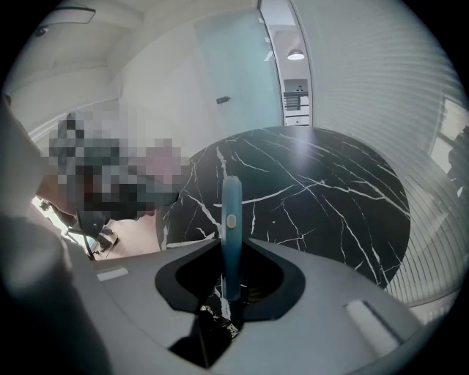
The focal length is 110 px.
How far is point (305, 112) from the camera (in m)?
1.63
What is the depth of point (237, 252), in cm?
8.2
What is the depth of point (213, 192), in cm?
27.4
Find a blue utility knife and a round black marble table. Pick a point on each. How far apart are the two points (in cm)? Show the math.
Blue utility knife: pixel (231, 235), depth ≈ 8.3 cm
Round black marble table: pixel (316, 183), depth ≈ 20.8 cm
Gap across the image ≈ 18.6 cm
Depth gap = 20.8 - 8.3 = 12.5 cm
Straight-line distance = √(gap across the image² + depth gap²) = √(18.6² + 12.5²) = 22.4 cm
